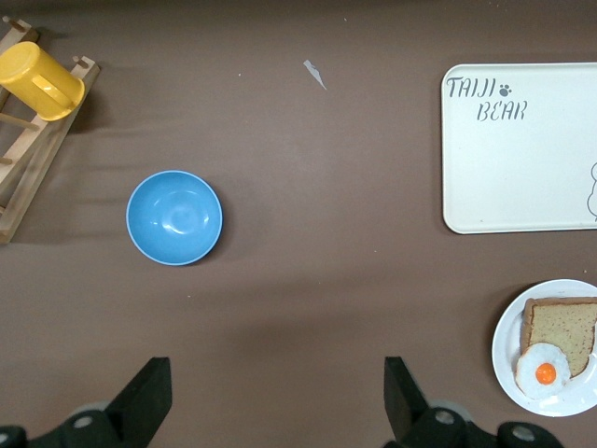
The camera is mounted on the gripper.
Q: Tell me the width of the blue bowl in the real world. (Unit: cm)
A: Around 13.4cm.
Q: gripper aperture needed for the egg (cm)?
A: Around 8.6cm.
Q: Check which of the plate at pixel (576, 397) and the yellow mug is farther from the camera.
A: The plate.
